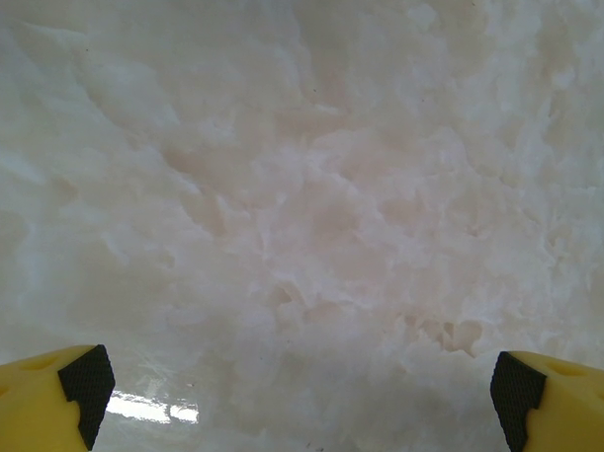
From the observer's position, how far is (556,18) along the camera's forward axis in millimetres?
274

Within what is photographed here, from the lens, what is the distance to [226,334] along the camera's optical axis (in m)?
0.213

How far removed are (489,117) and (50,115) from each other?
25.7 cm

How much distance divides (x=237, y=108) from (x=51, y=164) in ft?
0.291

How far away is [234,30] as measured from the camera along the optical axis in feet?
0.625

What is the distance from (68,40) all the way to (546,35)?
298 mm

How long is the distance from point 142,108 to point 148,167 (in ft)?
0.090

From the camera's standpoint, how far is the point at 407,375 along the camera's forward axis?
27.0 cm

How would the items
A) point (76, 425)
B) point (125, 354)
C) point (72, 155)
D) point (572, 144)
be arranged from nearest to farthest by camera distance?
1. point (76, 425)
2. point (72, 155)
3. point (125, 354)
4. point (572, 144)

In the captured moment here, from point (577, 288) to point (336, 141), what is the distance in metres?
0.264

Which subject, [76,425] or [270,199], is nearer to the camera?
[76,425]

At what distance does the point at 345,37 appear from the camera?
8.43 inches

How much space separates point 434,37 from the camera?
237mm

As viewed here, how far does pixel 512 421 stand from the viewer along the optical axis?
85mm

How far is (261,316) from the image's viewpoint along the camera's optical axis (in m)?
0.220

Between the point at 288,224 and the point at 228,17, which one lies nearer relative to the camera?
the point at 228,17

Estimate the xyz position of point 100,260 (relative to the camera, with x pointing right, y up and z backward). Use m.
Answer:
(-0.096, -0.016, -0.183)

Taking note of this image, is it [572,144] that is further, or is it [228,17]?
[572,144]

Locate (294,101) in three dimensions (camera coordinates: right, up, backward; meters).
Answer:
(-0.004, 0.067, -0.208)

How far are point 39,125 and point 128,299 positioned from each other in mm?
88

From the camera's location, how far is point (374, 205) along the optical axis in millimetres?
238

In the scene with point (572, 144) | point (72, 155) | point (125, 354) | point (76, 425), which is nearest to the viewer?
point (76, 425)

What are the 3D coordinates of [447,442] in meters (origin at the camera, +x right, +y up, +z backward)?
(0.111, -0.166, -0.296)
